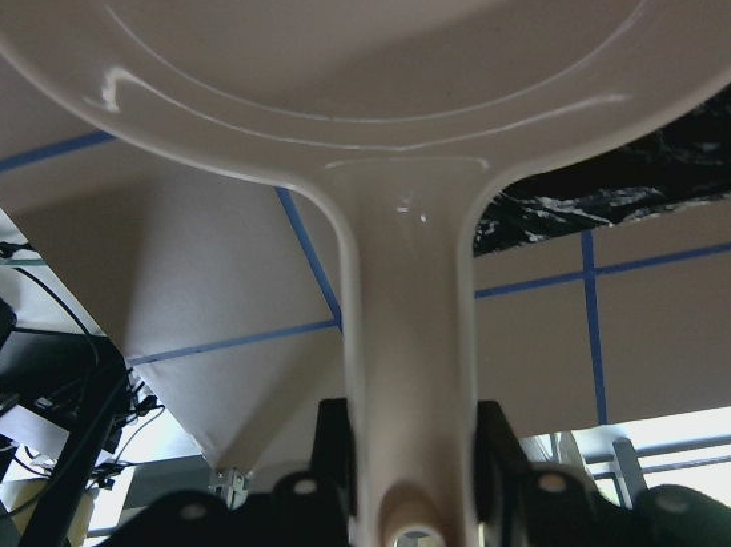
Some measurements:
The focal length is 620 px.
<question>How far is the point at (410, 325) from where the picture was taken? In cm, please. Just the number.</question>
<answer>14.5</answer>
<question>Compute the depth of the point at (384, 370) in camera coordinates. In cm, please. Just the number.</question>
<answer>14.5</answer>
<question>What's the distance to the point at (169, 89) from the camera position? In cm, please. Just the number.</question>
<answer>18.0</answer>
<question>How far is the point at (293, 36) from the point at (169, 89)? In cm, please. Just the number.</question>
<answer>4.0</answer>
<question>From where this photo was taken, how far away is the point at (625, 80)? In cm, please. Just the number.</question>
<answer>16.6</answer>
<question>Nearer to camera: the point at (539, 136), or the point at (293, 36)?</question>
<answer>point at (539, 136)</answer>
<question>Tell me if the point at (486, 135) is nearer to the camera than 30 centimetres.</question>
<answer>yes</answer>
